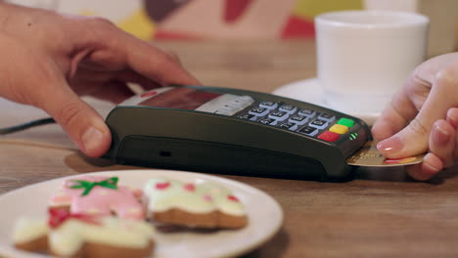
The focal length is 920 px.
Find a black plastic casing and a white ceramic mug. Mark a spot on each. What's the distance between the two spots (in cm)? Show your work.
Black plastic casing: pixel (228, 141), depth ≈ 62.1 cm
White ceramic mug: pixel (367, 56), depth ≈ 76.3 cm
Offset in the image plane ≈ 13.4 cm
Depth offset = 76.3 − 62.1 = 14.2 cm
Total distance = √(offset in the image plane² + depth offset²) = √(13.4² + 14.2²) = 19.5 cm
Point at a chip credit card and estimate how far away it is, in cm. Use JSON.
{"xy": [379, 158], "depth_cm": 61.8}
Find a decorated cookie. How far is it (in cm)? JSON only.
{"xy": [194, 204], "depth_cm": 50.1}
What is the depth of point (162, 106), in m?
0.646
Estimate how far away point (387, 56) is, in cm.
75.9
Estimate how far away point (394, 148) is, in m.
0.619
